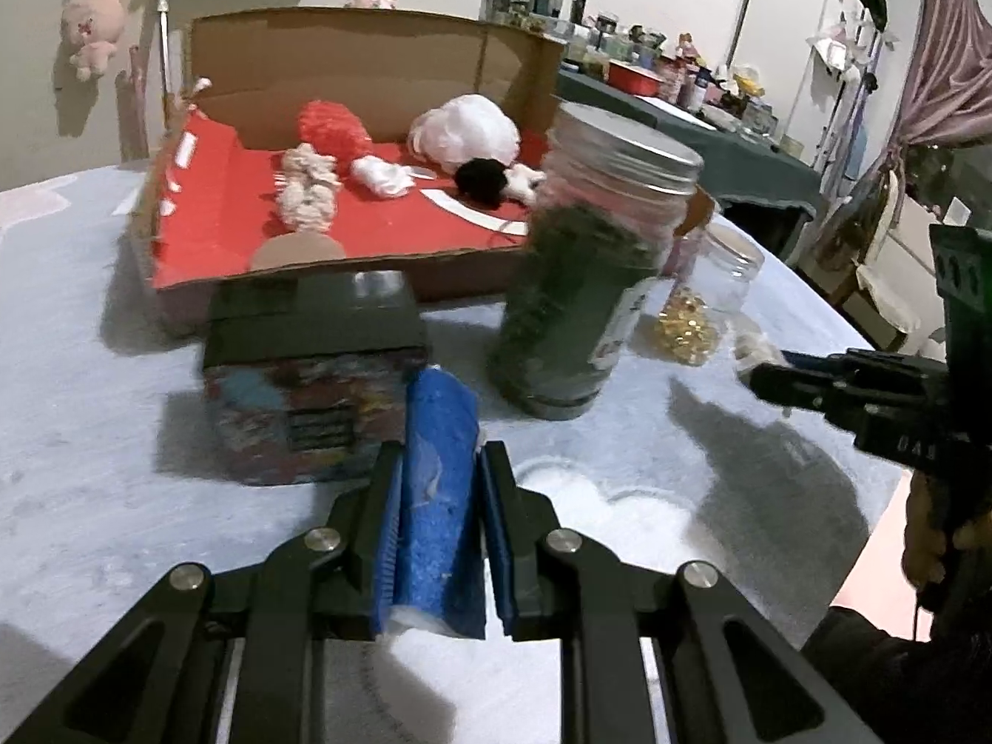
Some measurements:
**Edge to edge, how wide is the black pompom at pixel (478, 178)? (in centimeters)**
approximately 4.0 cm

